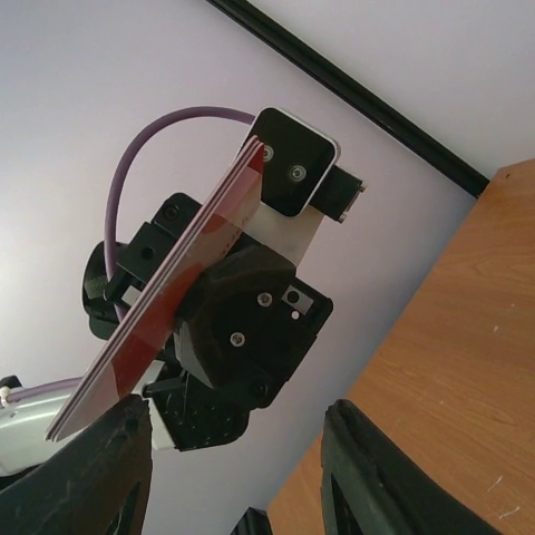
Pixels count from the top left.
Measured from the fingertips, the red credit card at (135, 344) is 3.1 centimetres away.
